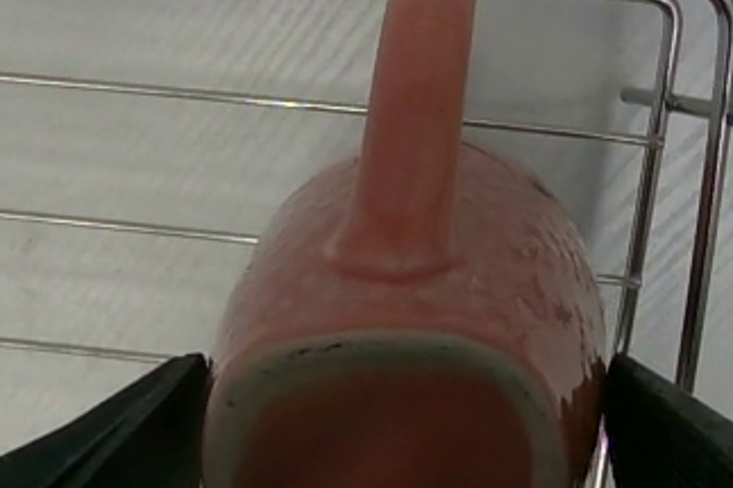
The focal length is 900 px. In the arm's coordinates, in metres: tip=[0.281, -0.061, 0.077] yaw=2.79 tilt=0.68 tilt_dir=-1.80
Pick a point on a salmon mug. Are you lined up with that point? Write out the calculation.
Salmon mug: at (402, 418)
Spot straight below the gripper: (400, 359)
Error right in the picture ≈ 0.005 m
Error up in the picture ≈ 0.007 m, ignoring height (the point only appears below the landing spot because of the viewpoint)
Picture right, in the arm's axes = (cos(yaw), sin(yaw)) = (cos(2.79), sin(2.79)) = (-0.939, 0.344)
Picture up, in the arm's axes = (-sin(yaw), cos(yaw)) = (-0.344, -0.939)
Move = error right × picture right + error up × picture up = 0.005 × (-0.939, 0.344) + 0.007 × (-0.344, -0.939) = (-0.007, -0.005) m
Goal = tip + move = (0.281, -0.061) + (-0.007, -0.005) = (0.274, -0.066) m
Length of the move = √((-0.007)² + (-0.005)²) = 0.009 m
Lined up (within 0.02 m)? 0.009 < 0.02, so yes
